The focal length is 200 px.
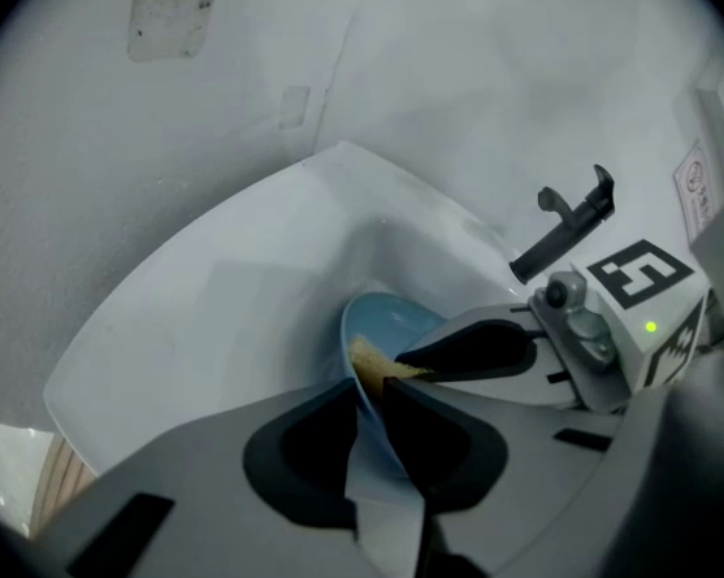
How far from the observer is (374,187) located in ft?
0.744

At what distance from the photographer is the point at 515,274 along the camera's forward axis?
262 millimetres

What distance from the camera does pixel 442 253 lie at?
0.768 ft

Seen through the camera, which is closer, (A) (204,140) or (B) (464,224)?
(A) (204,140)

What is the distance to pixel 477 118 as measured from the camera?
200 millimetres

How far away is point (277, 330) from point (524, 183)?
15.29 inches

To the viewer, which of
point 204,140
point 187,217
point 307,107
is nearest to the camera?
point 204,140

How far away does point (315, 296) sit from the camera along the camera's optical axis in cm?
13.6

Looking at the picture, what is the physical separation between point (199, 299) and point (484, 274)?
0.296m

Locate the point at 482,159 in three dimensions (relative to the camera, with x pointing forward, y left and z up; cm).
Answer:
(23.8, -18.5, 19.9)

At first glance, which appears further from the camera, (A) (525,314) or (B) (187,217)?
(B) (187,217)

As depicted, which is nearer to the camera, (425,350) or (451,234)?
(425,350)

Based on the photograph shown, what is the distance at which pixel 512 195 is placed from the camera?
0.257m

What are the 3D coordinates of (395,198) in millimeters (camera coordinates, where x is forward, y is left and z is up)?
(233, -43, 116)

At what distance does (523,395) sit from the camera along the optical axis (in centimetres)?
7.8

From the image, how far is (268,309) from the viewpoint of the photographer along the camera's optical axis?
0.112 meters

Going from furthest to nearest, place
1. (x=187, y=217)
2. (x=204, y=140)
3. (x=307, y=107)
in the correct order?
(x=307, y=107) > (x=187, y=217) > (x=204, y=140)

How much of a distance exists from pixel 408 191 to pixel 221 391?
0.290 m

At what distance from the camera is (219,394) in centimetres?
8.1

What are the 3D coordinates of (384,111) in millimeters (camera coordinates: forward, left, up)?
(231, -33, 267)

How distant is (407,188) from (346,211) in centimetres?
12.4

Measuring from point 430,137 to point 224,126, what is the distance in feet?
0.888

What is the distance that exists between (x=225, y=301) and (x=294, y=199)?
108 mm
